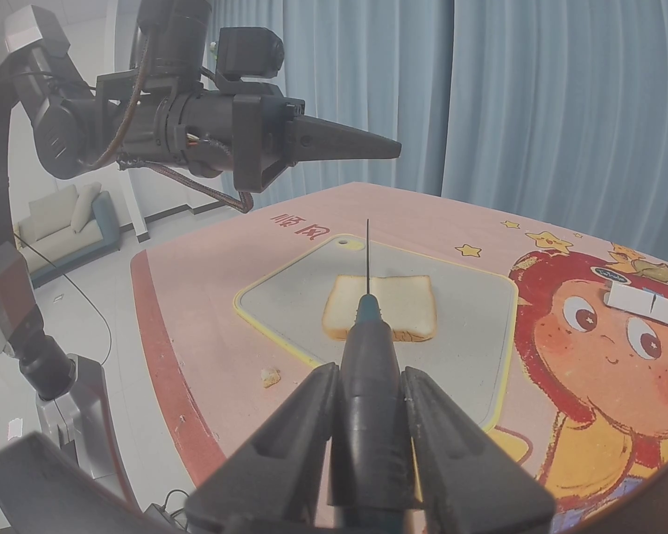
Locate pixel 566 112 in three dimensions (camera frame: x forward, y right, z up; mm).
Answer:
(476, 752, 505)

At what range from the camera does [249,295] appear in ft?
0.848

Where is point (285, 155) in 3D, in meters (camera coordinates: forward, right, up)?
(0.145, -0.032, 0.070)

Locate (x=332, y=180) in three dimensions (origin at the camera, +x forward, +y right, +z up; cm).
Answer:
(147.6, -2.1, 54.2)

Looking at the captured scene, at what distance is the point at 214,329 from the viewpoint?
221 millimetres

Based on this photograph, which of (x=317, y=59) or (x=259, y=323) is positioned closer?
(x=259, y=323)

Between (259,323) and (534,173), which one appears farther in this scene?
(534,173)

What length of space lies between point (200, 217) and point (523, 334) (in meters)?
3.445

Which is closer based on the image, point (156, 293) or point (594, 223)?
point (156, 293)

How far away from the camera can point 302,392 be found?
0.078 metres

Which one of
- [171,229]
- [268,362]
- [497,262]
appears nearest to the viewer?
[268,362]

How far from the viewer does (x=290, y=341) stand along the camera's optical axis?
201 millimetres

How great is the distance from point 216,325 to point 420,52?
45.58 inches

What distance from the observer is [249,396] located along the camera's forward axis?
16.2 cm

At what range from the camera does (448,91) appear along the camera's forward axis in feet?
2.456

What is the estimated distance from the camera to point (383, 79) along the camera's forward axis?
93.1 cm

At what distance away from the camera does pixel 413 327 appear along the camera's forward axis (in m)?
0.185

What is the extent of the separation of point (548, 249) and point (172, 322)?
19.65 inches

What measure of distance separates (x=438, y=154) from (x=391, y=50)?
0.541 meters

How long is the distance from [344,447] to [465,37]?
3.699 feet

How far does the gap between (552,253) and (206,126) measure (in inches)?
16.88

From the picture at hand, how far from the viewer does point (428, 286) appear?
8.79 inches

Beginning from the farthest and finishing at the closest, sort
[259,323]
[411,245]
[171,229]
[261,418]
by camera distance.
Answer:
[171,229] > [411,245] > [259,323] > [261,418]
